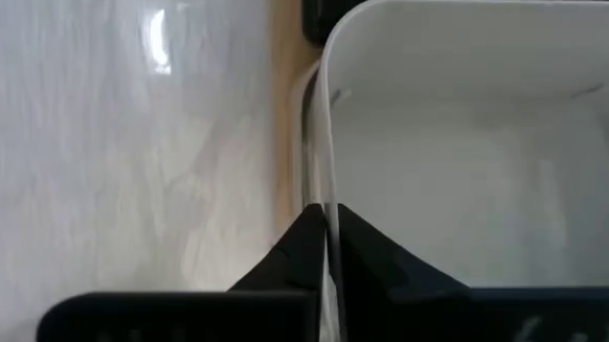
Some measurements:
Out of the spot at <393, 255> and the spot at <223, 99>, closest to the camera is the spot at <393, 255>.
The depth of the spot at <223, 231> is 294mm.
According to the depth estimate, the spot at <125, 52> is 233mm from the camera.
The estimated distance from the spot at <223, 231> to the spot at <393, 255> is 240mm.
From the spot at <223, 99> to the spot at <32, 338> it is 268mm.
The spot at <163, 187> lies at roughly 272mm from the camera.
